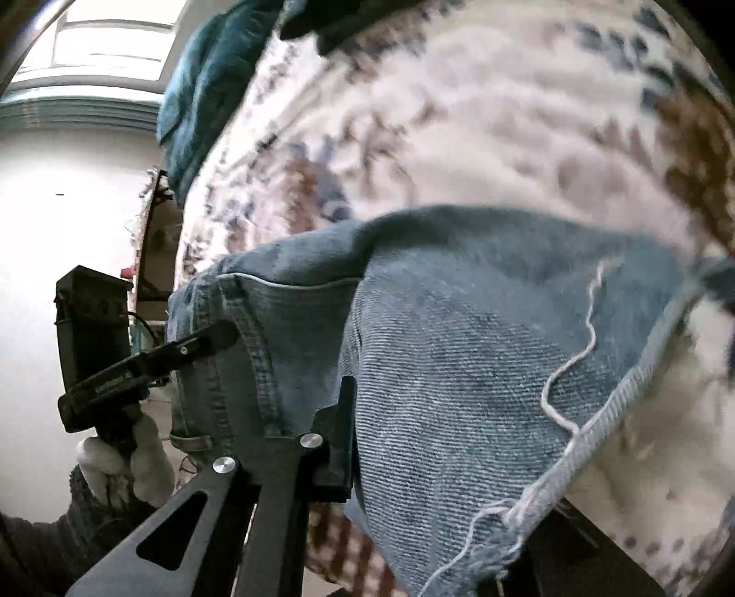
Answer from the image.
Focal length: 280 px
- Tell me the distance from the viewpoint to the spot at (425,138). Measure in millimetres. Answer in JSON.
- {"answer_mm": 187}
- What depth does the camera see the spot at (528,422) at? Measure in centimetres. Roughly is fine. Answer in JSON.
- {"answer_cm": 7}
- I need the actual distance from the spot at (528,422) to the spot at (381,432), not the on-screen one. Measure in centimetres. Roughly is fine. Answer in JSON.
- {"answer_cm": 5}
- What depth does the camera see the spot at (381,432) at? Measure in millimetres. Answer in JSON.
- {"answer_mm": 84}
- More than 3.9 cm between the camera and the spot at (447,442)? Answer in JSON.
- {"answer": true}
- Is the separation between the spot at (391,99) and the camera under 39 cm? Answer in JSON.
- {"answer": true}
